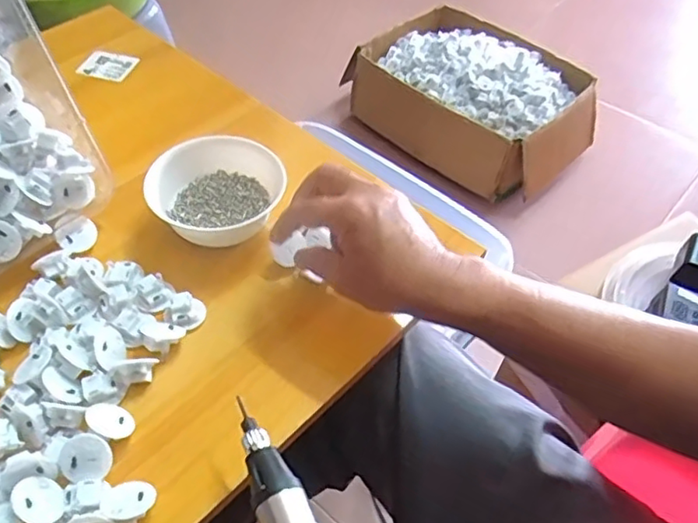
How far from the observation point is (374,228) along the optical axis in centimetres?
40.1

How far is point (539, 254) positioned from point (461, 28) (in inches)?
19.93

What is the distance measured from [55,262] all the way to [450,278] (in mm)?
313

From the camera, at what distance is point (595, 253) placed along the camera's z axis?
1222 mm

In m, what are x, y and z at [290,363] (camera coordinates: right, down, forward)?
(-0.047, 0.083, 0.481)

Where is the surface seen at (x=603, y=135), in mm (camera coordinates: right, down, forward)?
(505, -249, 1226)

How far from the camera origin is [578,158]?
4.054 feet

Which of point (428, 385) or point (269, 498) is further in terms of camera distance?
point (428, 385)

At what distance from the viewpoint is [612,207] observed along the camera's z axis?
1.232 metres

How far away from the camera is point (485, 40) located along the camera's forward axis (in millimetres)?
1226

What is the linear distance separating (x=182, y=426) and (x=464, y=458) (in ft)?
0.723

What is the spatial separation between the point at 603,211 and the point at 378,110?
49.7cm

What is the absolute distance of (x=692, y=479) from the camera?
442 mm

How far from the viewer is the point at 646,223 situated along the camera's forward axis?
4.105ft

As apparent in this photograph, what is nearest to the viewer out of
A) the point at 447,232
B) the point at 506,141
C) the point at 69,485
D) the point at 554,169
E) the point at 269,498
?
the point at 269,498

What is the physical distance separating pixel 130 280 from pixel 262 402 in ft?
0.490

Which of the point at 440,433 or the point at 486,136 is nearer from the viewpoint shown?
the point at 440,433

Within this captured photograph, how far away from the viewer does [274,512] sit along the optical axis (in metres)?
0.332

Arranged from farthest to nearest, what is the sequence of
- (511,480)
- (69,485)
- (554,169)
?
(554,169) > (511,480) > (69,485)

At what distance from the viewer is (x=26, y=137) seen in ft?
1.566

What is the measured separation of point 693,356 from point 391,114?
951mm

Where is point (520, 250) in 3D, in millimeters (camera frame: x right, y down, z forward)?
(345, -22, 1225)

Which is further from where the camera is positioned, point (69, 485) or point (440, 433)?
point (440, 433)
